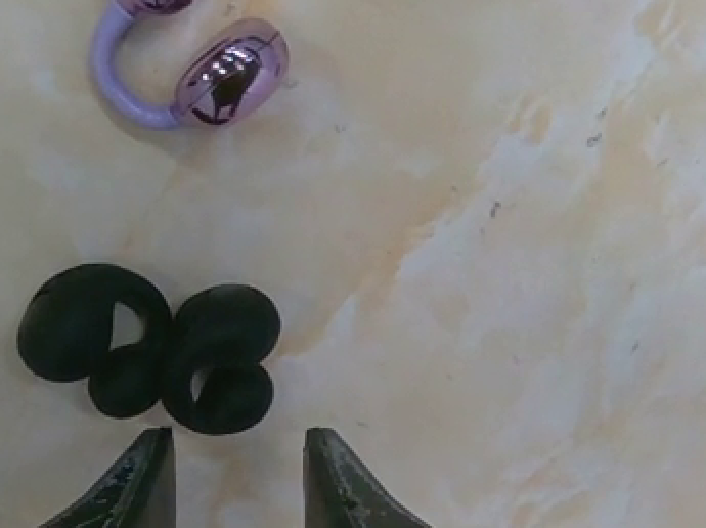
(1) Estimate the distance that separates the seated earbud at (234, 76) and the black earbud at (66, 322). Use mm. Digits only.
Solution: 46
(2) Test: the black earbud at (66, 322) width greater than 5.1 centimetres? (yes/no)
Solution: no
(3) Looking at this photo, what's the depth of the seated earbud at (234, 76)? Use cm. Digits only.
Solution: 12.4
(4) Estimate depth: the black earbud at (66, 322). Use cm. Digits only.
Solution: 14.0
